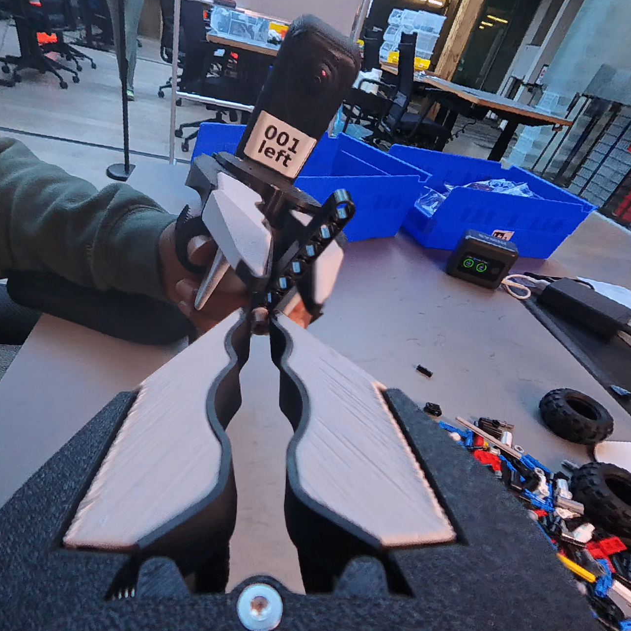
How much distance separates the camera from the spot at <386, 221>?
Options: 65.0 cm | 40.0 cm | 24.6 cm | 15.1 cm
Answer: 65.0 cm
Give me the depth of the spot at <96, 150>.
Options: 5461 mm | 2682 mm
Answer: 2682 mm
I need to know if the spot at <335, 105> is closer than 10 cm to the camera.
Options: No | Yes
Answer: No
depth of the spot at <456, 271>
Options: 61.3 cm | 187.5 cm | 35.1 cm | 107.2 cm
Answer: 61.3 cm
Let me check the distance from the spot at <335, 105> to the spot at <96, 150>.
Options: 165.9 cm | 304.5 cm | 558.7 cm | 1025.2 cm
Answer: 304.5 cm
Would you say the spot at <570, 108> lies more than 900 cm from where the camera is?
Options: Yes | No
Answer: No
